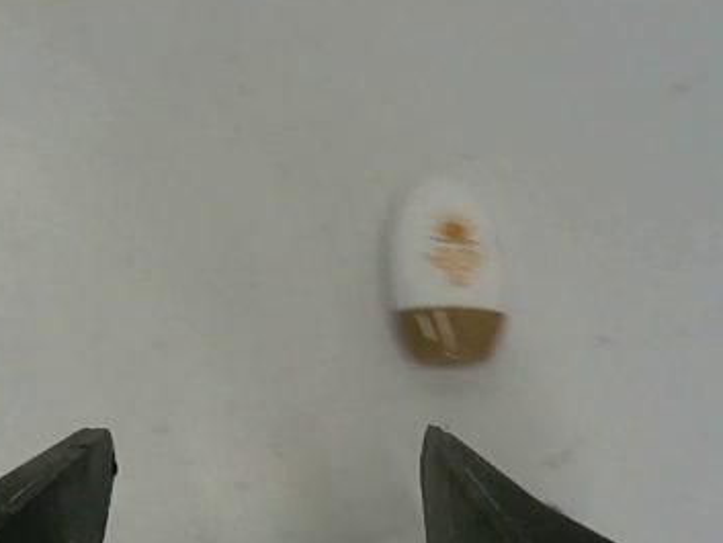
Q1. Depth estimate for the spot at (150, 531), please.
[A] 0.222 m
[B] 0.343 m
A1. [B] 0.343 m

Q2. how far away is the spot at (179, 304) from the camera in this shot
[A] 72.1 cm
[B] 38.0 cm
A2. [B] 38.0 cm

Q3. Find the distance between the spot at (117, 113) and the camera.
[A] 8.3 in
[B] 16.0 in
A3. [B] 16.0 in

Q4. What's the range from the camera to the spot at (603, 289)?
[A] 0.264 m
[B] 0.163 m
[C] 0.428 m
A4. [C] 0.428 m

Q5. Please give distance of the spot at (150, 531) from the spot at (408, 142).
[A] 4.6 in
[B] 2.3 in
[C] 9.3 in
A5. [C] 9.3 in

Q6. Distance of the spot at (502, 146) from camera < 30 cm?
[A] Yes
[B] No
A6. [B] No

